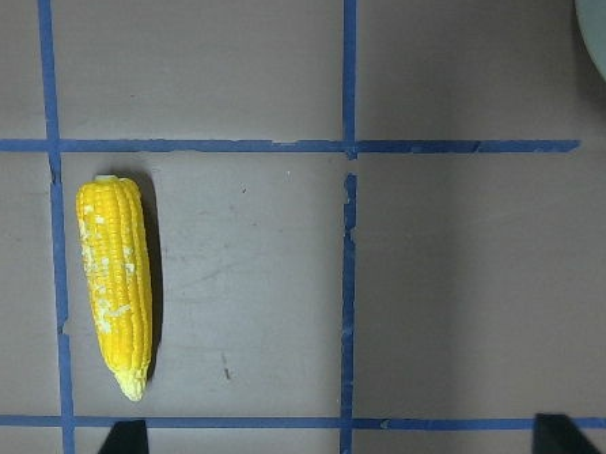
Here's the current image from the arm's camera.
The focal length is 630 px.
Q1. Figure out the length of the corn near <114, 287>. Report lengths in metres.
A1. 0.184 metres.

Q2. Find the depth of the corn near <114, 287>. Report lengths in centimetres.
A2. 47.9 centimetres.

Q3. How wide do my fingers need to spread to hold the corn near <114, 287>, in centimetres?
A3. 4.7 centimetres.

